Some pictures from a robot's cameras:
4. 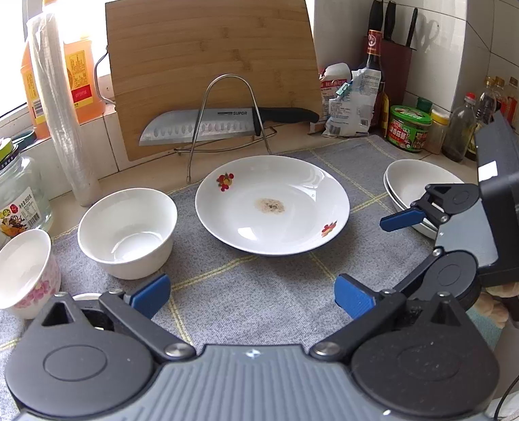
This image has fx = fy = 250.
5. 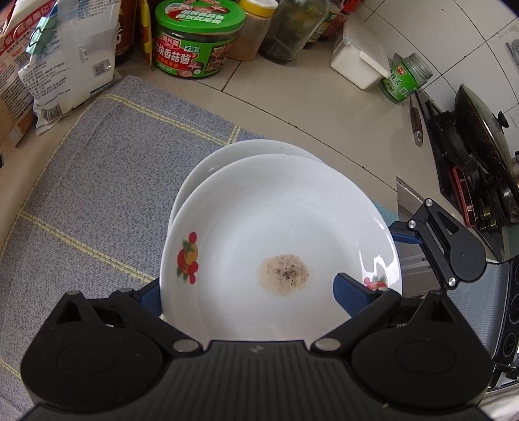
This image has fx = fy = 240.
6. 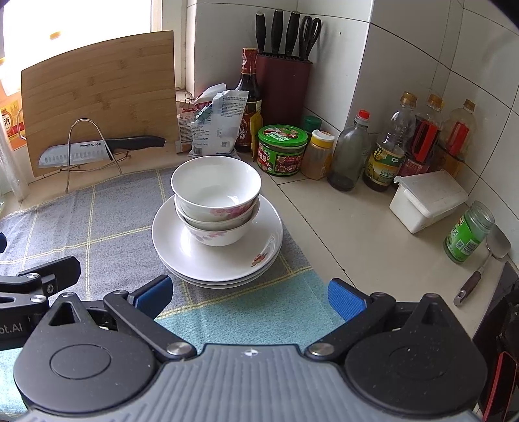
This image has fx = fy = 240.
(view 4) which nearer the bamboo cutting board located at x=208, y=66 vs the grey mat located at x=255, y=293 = the grey mat
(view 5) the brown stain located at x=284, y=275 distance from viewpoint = 18 cm
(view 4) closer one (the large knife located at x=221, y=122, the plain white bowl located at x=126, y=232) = the plain white bowl
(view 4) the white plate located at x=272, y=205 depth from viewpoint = 32 cm
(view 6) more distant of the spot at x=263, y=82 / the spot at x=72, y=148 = the spot at x=263, y=82
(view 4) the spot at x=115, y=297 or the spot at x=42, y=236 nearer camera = the spot at x=115, y=297
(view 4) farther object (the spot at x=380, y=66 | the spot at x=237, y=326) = the spot at x=380, y=66
